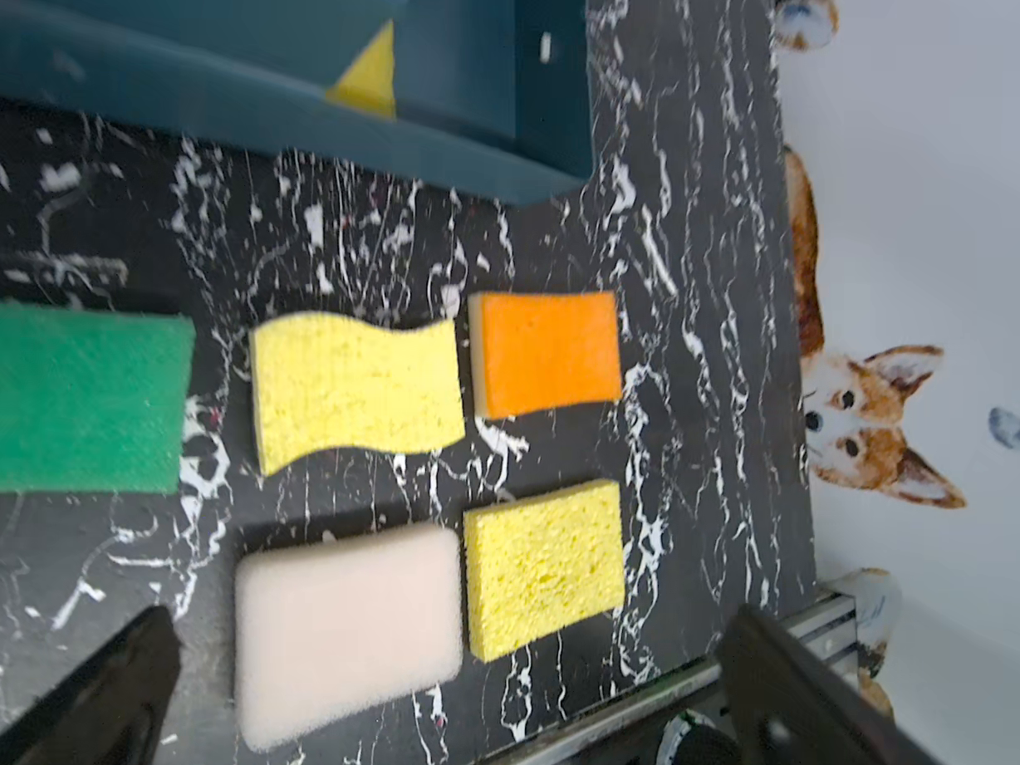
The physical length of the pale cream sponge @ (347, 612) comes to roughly 11 centimetres.
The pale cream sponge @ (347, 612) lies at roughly 27 centimetres from the camera.
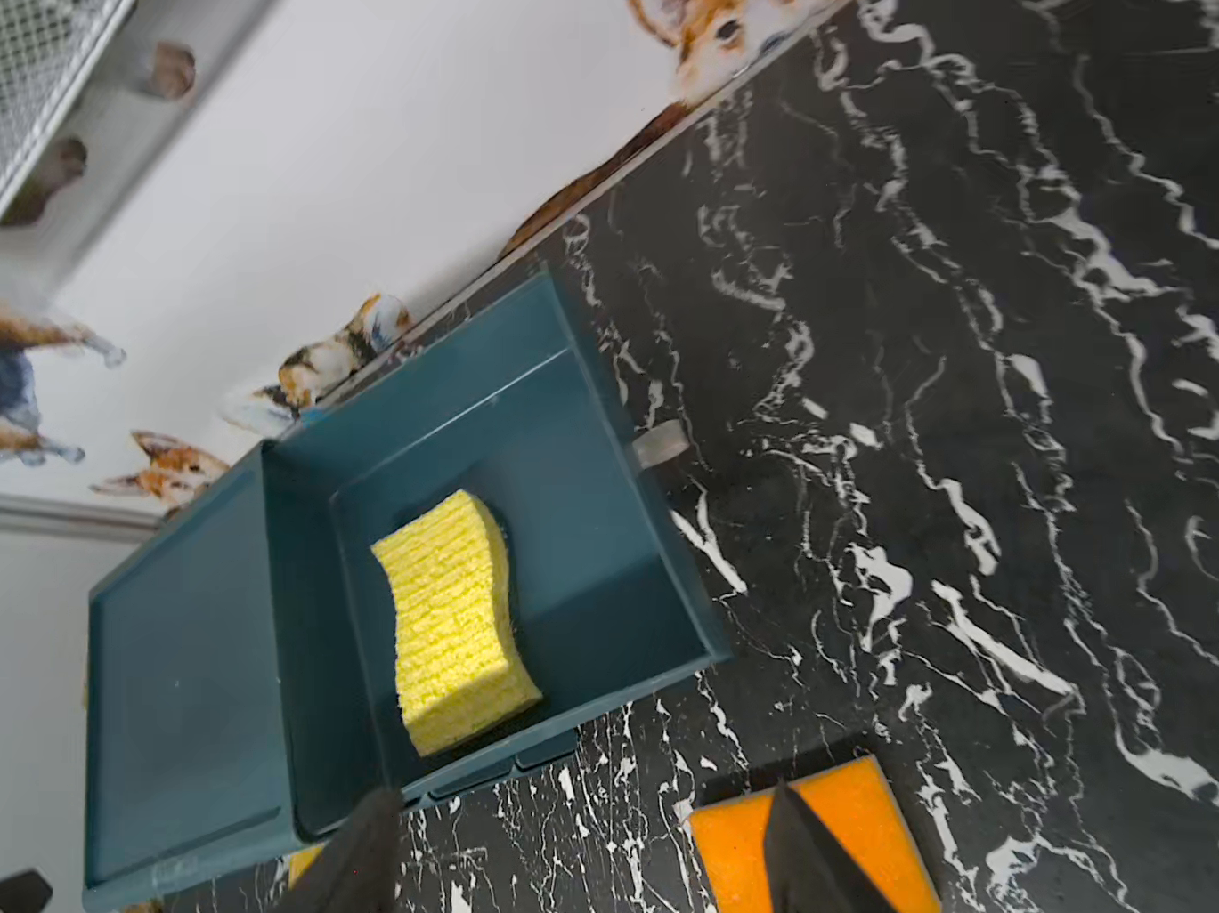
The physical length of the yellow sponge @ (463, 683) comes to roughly 11 centimetres.
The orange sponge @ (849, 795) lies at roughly 32 centimetres from the camera.
